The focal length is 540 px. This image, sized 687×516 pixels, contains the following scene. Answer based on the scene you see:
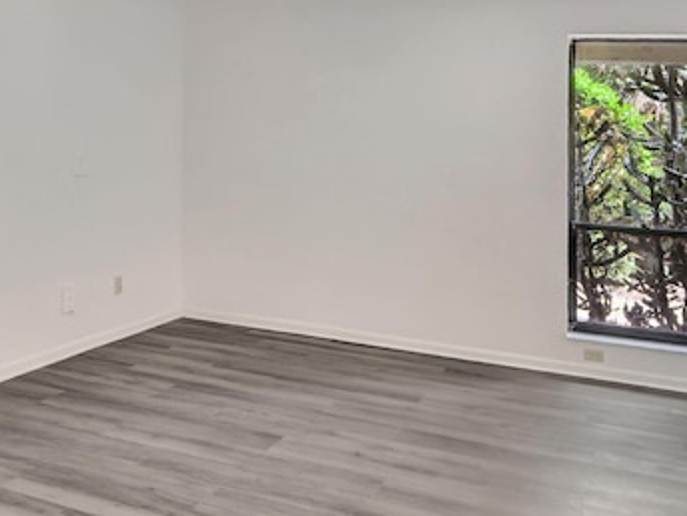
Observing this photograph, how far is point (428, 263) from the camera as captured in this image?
3695 millimetres

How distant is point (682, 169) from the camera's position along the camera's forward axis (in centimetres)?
302

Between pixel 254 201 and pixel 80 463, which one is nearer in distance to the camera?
pixel 80 463

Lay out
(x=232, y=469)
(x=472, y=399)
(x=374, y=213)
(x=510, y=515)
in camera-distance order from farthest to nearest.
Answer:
1. (x=374, y=213)
2. (x=472, y=399)
3. (x=232, y=469)
4. (x=510, y=515)

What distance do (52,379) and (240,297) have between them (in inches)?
52.4

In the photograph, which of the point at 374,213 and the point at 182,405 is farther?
the point at 374,213

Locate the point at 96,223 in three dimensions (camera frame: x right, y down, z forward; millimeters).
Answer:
(-1612, -258, 3926)

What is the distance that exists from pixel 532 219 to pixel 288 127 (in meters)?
1.92

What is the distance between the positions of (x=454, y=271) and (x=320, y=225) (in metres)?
1.06

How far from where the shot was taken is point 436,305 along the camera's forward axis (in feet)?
12.1

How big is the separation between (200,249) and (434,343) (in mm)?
2028

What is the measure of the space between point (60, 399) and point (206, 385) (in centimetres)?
72

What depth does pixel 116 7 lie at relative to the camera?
3831mm

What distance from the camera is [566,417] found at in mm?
2772

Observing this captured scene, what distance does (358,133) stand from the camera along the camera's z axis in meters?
3.82

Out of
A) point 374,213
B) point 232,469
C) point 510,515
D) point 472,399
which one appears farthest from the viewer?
point 374,213

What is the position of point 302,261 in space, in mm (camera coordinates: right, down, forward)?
(-271, 7, 4147)

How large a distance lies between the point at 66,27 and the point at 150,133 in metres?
0.88

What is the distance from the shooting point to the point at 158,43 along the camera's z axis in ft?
13.8

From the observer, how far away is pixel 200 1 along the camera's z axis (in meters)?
4.28

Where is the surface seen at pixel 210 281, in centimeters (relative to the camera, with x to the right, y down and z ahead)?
(-101, 16, 454)

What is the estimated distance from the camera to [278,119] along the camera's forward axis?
4.11m

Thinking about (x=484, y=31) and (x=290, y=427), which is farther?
(x=484, y=31)
